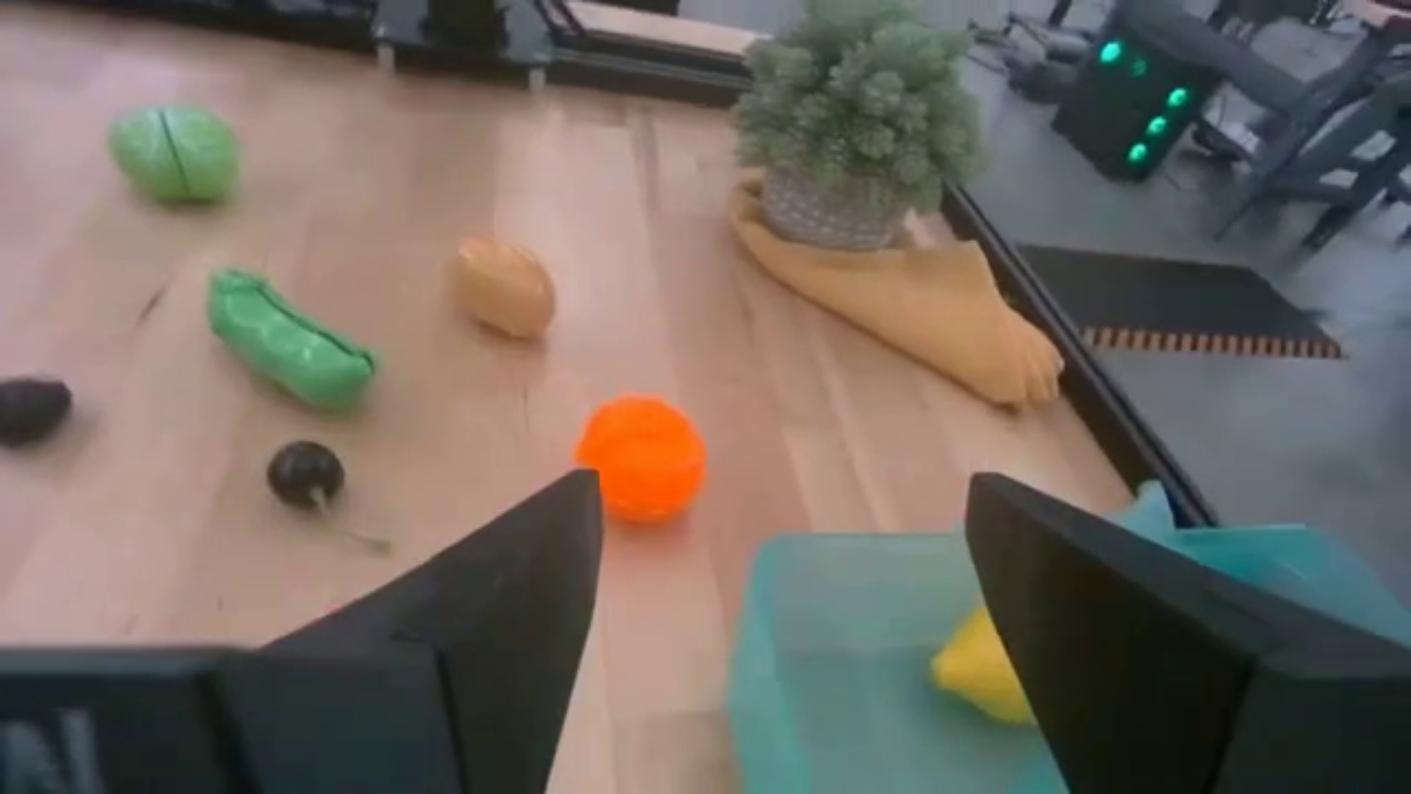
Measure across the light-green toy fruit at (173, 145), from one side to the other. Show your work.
True size ≈ 4.6 cm
Edges: (173, 106), (173, 201)
Apparent size = 201 - 106 = 95 px
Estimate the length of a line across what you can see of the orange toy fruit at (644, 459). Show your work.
True size ≈ 5.1 cm
Edges: (611, 403), (676, 513)
Apparent size = √((676 - 611)² + (513 - 403)²) = 128 px
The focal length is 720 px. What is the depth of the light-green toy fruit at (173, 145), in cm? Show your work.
Distance = focal length × true size / apparent size = 720 × 4.6 / 95 = 34.9 cm
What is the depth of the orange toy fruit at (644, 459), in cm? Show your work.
Distance = focal length × true size / apparent size = 720 × 5.1 / 128 = 28.7 cm
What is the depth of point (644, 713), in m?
0.247
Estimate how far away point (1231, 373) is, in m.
2.182
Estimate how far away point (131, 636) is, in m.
0.225
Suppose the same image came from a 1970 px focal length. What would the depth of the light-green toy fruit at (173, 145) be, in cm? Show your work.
Distance = focal length × true size / apparent size = 1970 × 4.6 / 95 = 95.4 cm
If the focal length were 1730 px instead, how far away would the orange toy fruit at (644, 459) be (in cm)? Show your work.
Distance = focal length × true size / apparent size = 1730 × 5.1 / 128 = 68.9 cm
